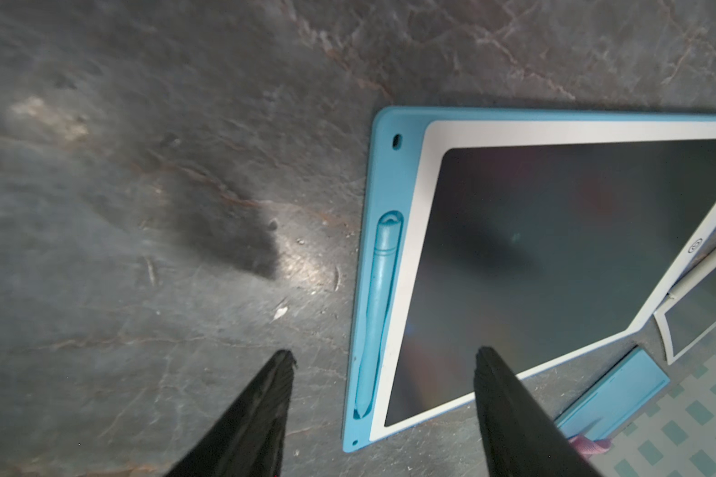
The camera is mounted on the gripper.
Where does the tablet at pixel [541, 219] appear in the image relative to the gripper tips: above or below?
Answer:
above
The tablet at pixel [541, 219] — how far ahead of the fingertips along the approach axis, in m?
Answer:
0.061
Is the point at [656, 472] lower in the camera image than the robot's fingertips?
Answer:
yes
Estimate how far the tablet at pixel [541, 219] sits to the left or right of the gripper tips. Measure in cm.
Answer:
7.5 right
